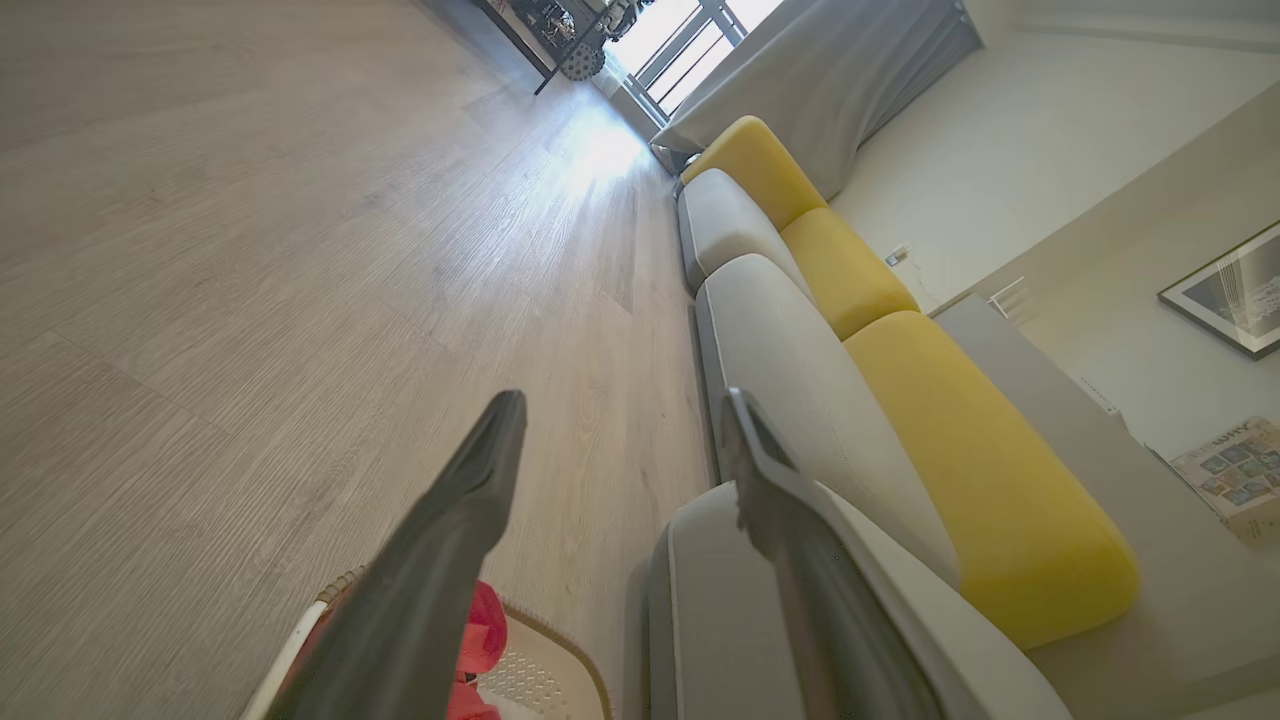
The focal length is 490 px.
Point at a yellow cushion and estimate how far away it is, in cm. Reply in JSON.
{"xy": [1051, 581], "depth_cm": 103.0}
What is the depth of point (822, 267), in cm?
230.2
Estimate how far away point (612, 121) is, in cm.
286.3
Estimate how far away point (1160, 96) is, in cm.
188.6
